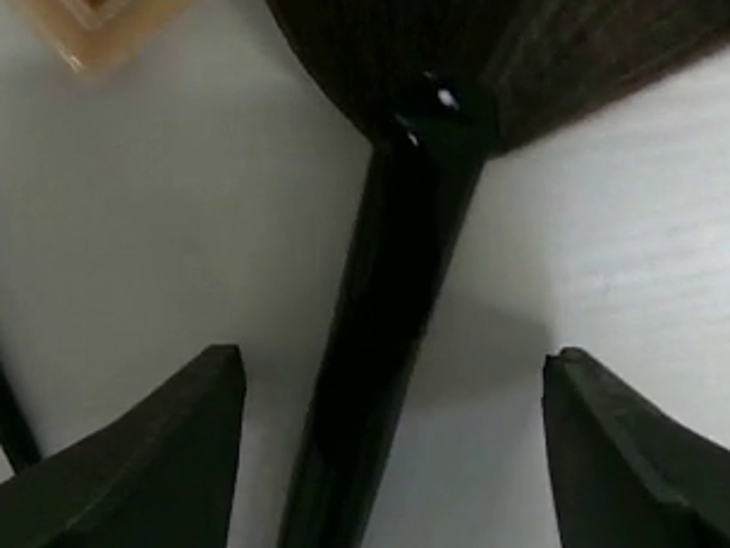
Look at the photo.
true distance the spot at [448, 434] to the spot at [496, 362] = 16 mm
depth difference (the spot at [496, 362] farther than the spot at [539, 118]) = 22 mm
farther from lens, the spot at [226, 302] or the spot at [197, 525] = The spot at [226, 302]
the spot at [465, 388] z-depth = 157 mm
Euclidean distance the spot at [226, 302] to the spot at [465, 388] = 42 mm
depth of the spot at [724, 333] = 154 mm
the spot at [448, 434] distance to camera = 160 mm
